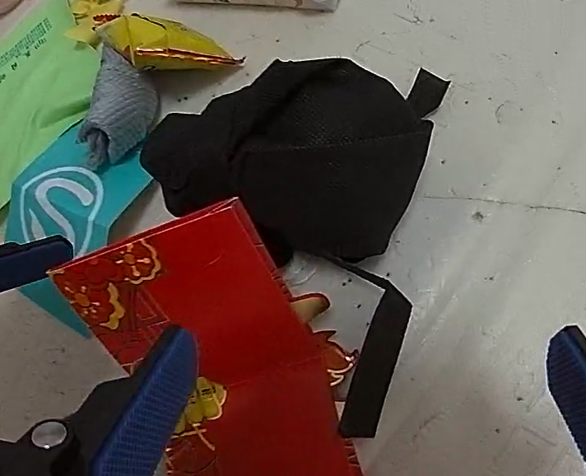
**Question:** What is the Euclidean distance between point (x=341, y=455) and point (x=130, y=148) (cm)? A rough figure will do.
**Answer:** 20

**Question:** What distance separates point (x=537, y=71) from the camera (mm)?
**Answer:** 230

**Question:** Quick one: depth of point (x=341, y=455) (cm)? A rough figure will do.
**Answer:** 19

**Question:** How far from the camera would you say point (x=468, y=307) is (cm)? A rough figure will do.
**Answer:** 21

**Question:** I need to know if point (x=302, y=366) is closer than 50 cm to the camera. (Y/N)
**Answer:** Y

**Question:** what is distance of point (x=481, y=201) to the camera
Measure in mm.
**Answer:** 220

